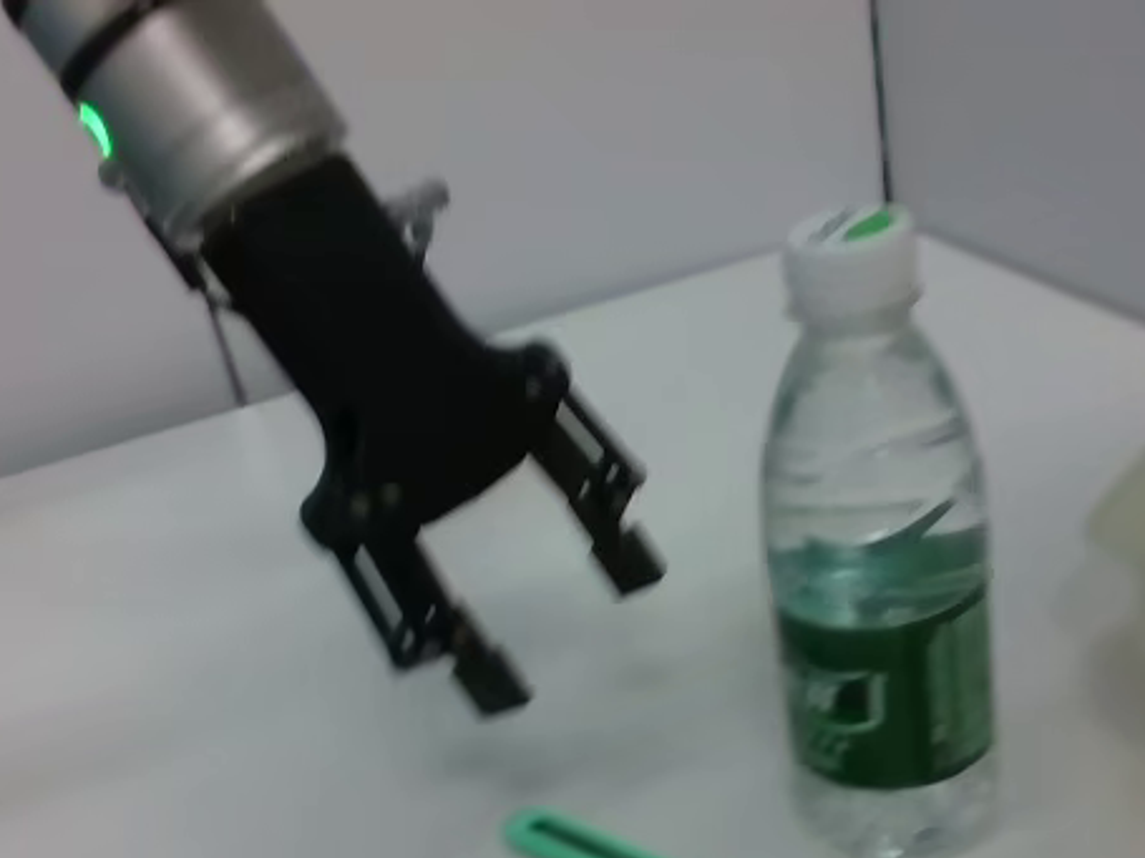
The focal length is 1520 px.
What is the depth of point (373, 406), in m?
0.40
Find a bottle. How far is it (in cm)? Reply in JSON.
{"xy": [871, 464], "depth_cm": 37.8}
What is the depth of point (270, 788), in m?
0.52
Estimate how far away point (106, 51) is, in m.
0.37
